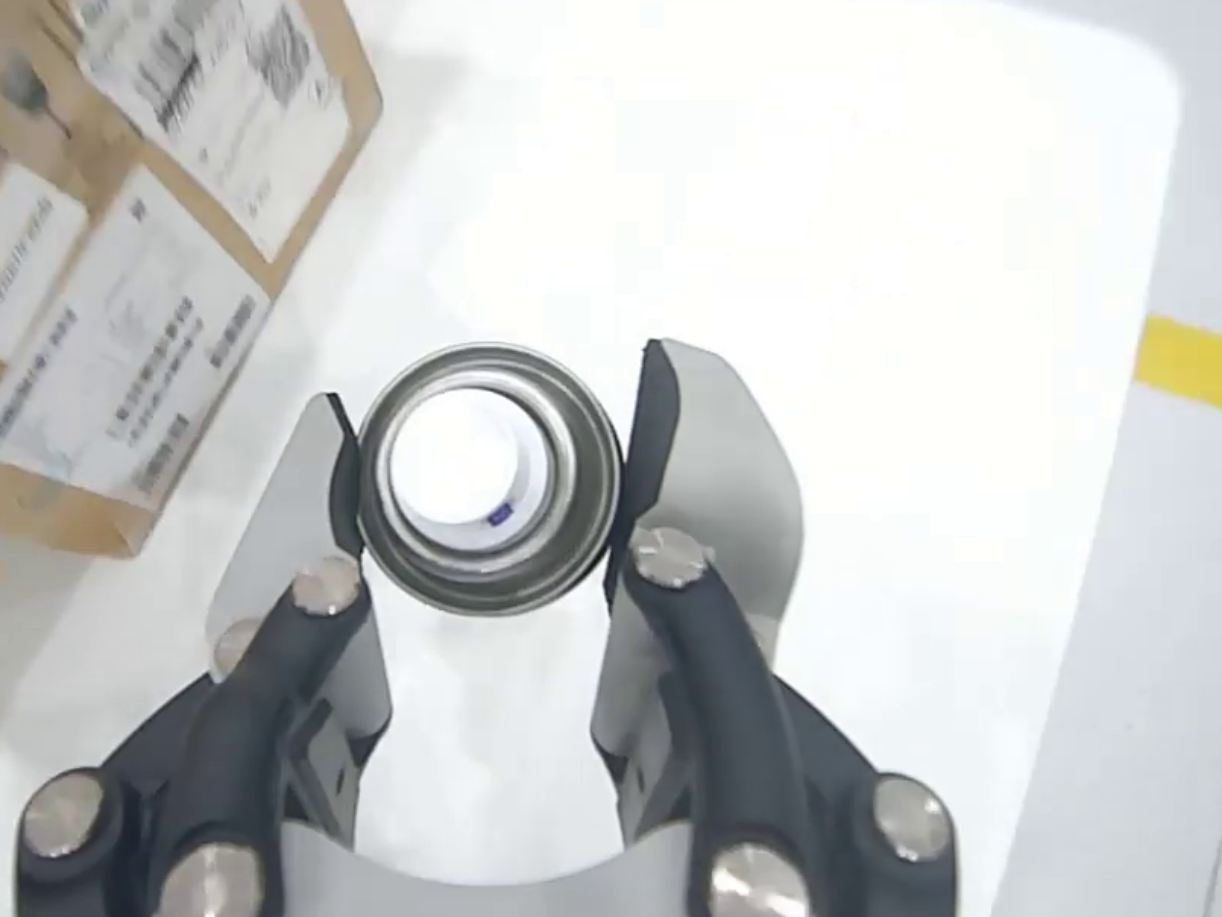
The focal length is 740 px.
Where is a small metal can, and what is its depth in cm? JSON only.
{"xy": [491, 459], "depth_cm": 10.2}
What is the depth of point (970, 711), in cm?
23.6
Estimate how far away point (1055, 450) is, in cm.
25.4
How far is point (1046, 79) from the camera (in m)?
0.296
